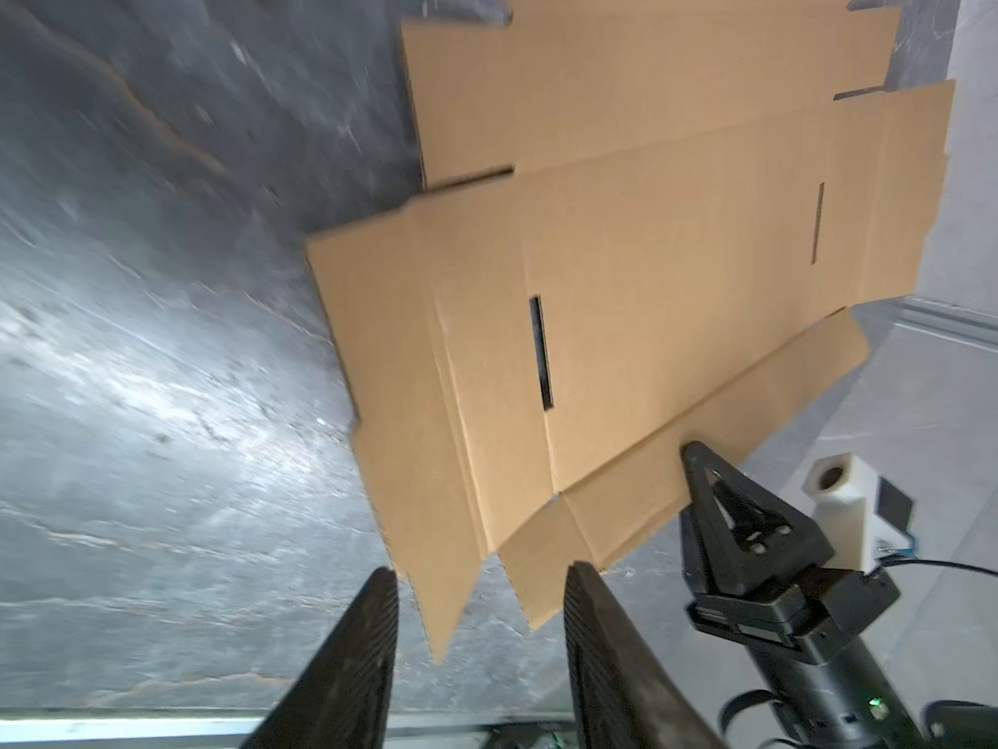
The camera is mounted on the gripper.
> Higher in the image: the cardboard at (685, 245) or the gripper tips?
The cardboard at (685, 245)
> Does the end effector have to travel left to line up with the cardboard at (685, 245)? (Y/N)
N
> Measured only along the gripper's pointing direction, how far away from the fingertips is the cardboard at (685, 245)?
Approx. 17.6 cm
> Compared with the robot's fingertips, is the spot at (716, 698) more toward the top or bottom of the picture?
Bottom
